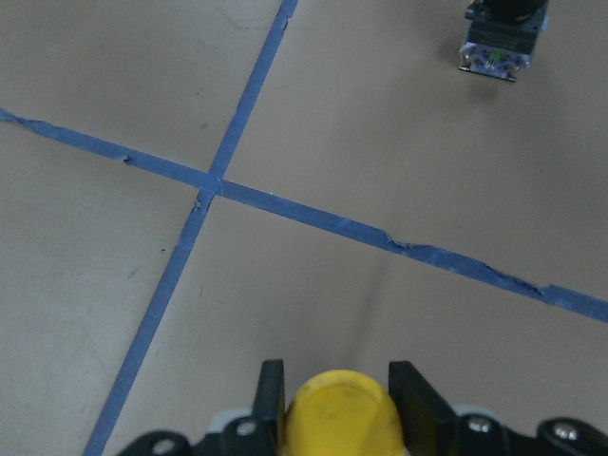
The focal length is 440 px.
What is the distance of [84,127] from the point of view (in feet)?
0.931

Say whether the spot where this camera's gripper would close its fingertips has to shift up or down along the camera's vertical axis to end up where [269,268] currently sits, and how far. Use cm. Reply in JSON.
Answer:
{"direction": "up", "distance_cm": 3.6}

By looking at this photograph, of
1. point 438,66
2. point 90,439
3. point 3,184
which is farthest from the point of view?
point 3,184

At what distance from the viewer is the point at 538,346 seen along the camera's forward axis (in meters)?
0.211

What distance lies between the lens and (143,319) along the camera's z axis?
0.804 ft

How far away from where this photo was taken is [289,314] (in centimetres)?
23.3

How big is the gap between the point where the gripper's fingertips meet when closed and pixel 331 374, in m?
0.019

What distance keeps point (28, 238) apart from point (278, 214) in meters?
0.156

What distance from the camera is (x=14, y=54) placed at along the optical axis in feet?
1.014

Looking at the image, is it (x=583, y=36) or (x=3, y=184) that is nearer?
(x=583, y=36)

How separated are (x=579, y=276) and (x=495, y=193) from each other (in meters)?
0.057

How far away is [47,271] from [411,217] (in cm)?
21.4

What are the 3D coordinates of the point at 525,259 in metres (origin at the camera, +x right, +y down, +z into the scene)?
(0.111, 0.016, 0.222)

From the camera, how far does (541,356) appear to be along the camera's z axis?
210 mm

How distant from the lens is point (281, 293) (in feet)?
0.777

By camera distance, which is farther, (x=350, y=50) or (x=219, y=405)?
(x=350, y=50)

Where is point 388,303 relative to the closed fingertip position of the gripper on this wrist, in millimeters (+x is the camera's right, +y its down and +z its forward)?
(30, -19, 67)

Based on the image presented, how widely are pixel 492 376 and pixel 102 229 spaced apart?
0.228m

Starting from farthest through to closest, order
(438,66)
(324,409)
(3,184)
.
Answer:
(3,184) → (438,66) → (324,409)

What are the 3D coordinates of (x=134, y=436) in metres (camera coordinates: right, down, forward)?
(-0.089, 0.109, 0.230)

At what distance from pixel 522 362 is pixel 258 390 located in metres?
0.140

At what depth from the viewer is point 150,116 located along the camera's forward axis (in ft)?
0.913

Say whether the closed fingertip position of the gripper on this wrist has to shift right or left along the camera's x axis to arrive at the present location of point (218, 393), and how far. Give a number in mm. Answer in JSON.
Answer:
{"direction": "left", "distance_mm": 57}

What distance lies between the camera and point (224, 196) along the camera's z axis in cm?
25.7

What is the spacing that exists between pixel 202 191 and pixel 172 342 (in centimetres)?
8.7

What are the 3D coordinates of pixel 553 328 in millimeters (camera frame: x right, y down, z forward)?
(119, 48, 212)

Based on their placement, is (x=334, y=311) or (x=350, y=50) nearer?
(x=334, y=311)
